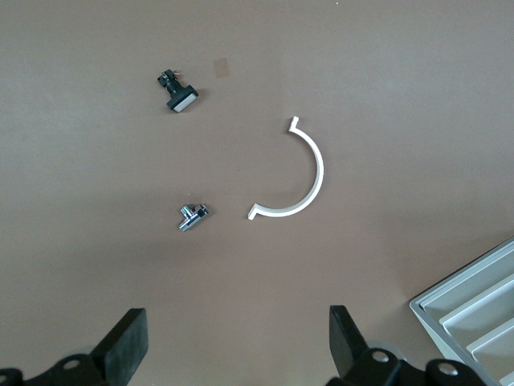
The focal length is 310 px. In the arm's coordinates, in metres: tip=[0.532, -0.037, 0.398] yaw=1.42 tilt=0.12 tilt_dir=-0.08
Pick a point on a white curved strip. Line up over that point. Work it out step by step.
White curved strip: at (258, 209)
Spot straight below the gripper: (251, 183)
Error right in the image ≈ 0.011 m
Error up in the image ≈ -0.043 m
Image right, in the arm's axes = (cos(yaw), sin(yaw)) = (cos(1.42), sin(1.42)) = (0.150, 0.989)
Image up, in the arm's axes = (-sin(yaw), cos(yaw)) = (-0.989, 0.150)
Move = error right × image right + error up × image up = 0.011 × (0.150, 0.989) + (-0.043) × (-0.989, 0.150) = (0.044, 0.004) m
New position = tip + move = (0.532, -0.037) + (0.044, 0.004) = (0.576, -0.033) m
Distance to move = √(0.044² + 0.004²) = 0.044 m
Lined up to begin with (within 0.02 m)? 0.044 ≥ 0.02, so no
